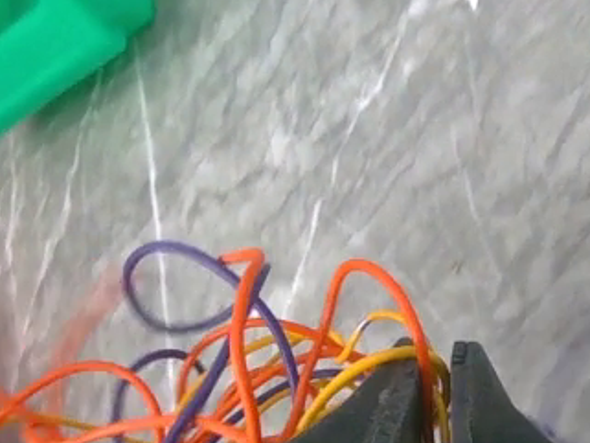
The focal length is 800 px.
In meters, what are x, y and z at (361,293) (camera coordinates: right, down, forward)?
(0.022, 0.023, 0.257)

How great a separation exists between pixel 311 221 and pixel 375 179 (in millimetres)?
30

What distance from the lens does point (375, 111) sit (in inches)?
10.30

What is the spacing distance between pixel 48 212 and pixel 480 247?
227 millimetres

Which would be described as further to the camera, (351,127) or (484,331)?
(351,127)

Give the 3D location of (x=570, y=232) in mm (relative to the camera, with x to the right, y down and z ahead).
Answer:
(75, 3, 208)

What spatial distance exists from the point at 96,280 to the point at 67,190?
0.048m

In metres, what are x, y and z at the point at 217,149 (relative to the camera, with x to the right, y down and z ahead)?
(-0.027, -0.027, 0.314)

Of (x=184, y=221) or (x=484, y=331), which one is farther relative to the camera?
(x=184, y=221)

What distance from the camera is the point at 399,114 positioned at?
10.03 inches

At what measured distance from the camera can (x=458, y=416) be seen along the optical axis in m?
0.100

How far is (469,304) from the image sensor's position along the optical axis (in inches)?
8.99

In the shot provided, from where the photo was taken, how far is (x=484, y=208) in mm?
229

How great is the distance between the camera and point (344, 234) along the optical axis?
0.265m

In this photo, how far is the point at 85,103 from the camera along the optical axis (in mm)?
376

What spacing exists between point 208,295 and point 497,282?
0.123m

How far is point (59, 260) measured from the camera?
0.377m

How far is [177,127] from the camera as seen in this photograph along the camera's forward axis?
1.088 feet

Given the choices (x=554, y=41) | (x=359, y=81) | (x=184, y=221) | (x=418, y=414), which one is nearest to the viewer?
(x=418, y=414)

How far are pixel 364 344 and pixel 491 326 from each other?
0.046m

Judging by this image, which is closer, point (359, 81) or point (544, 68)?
point (544, 68)

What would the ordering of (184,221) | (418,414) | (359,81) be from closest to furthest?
(418,414) → (359,81) → (184,221)
